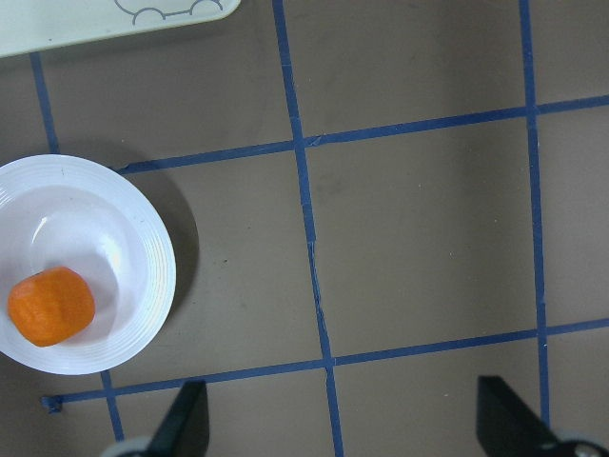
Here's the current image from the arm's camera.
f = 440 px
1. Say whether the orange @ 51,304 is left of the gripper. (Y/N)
Y
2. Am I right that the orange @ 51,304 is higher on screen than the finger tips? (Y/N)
Y
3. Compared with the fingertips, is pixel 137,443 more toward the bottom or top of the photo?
bottom
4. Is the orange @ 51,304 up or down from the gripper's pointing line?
down
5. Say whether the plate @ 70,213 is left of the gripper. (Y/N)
Y
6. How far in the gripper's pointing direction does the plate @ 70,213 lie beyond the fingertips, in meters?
0.298 meters
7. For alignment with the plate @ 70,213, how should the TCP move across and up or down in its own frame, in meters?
left 0.254 meters, up 0.040 meters
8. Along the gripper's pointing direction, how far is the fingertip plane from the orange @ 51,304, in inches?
9.8 inches
